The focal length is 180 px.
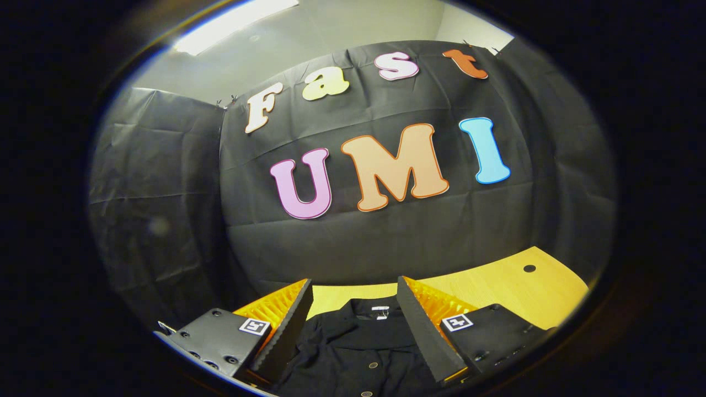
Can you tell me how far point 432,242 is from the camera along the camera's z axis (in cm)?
65.8

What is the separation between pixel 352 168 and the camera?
715mm

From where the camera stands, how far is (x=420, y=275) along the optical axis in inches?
27.05

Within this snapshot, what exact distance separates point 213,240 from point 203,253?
0.414ft

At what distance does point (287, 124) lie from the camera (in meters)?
0.78

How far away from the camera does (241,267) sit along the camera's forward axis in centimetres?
97.9

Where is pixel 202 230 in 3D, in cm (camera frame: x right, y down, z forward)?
(-82.8, 9.3, 76.9)

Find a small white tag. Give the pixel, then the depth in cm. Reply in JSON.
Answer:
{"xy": [381, 310], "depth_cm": 50.2}

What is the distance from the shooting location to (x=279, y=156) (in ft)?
2.65

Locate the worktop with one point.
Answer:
(496, 286)

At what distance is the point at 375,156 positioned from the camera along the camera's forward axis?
68.2cm

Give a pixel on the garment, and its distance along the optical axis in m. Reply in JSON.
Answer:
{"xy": [359, 347], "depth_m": 0.353}

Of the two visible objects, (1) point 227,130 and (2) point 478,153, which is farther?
(1) point 227,130

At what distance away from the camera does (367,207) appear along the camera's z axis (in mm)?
718

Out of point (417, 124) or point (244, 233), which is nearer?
point (417, 124)

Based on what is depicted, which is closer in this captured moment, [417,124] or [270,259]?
[417,124]

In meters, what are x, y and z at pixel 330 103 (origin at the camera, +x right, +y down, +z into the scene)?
(-0.089, -0.607, 0.713)

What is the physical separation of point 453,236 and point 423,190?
23.9 cm

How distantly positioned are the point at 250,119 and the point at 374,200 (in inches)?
37.45

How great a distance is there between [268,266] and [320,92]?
108.6 centimetres
